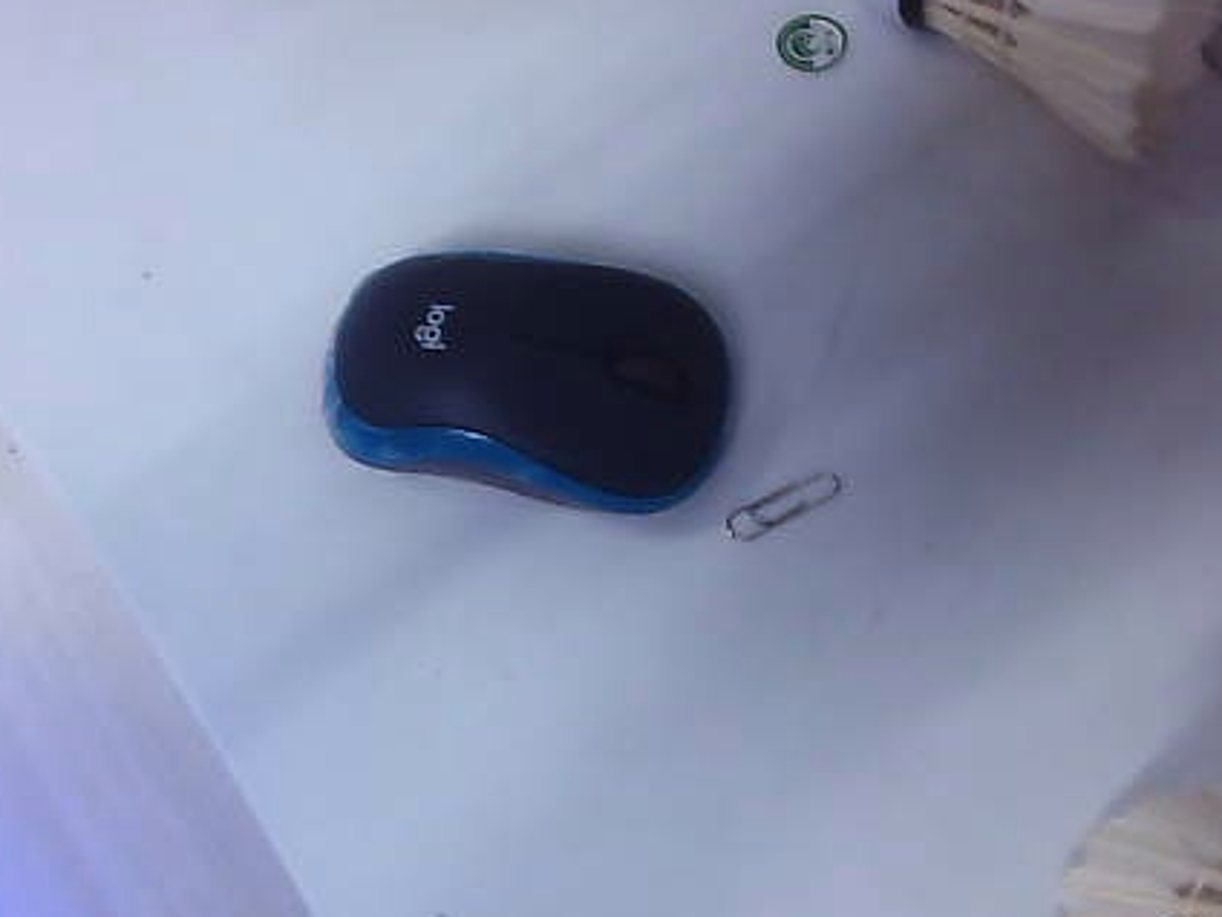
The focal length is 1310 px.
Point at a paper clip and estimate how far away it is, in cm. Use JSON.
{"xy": [802, 497], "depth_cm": 31.0}
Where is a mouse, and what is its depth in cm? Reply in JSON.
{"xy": [563, 382], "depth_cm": 29.2}
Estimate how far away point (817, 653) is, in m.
0.298
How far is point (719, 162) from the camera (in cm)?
34.2
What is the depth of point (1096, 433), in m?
0.306
